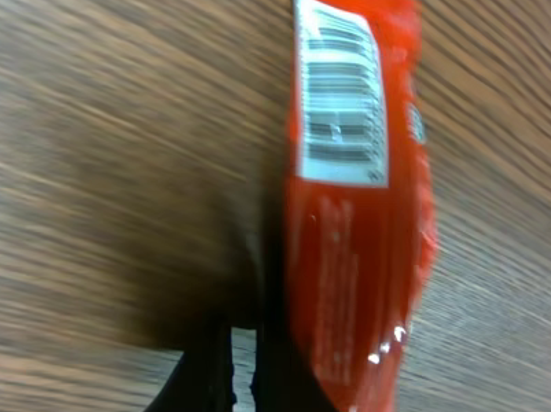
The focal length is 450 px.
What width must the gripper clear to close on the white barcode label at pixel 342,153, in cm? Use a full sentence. To fit around the white barcode label at pixel 342,153, the fingers should spread 1.6 centimetres.
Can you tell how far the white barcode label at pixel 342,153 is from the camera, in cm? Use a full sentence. From the lens, the white barcode label at pixel 342,153 is about 8.8 centimetres away.
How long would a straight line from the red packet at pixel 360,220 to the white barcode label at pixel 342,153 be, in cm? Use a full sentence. The Euclidean distance from the red packet at pixel 360,220 to the white barcode label at pixel 342,153 measures 1.4 centimetres.
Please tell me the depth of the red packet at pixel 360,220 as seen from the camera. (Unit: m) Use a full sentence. The red packet at pixel 360,220 appears at a camera distance of 0.088 metres.
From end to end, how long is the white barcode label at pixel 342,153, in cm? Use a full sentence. The object referred to as the white barcode label at pixel 342,153 is roughly 3.5 centimetres long.
